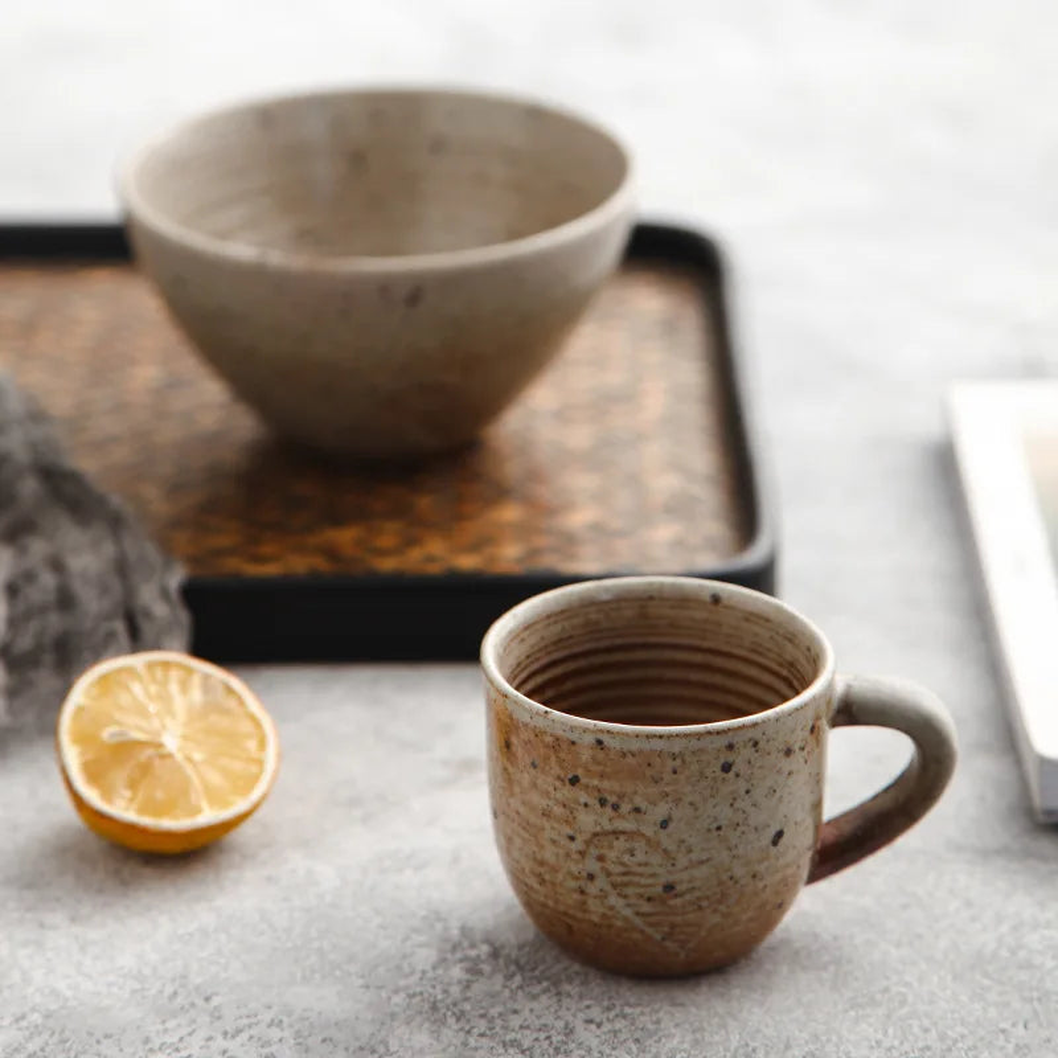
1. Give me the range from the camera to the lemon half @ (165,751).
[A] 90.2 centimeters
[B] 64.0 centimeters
[B] 64.0 centimeters
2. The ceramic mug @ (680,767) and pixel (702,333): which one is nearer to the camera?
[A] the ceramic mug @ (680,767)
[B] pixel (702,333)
[A] the ceramic mug @ (680,767)
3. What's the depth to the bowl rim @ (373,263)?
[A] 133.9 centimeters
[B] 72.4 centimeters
[B] 72.4 centimeters
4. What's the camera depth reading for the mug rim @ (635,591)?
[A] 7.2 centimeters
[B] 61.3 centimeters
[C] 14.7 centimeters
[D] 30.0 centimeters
[B] 61.3 centimeters
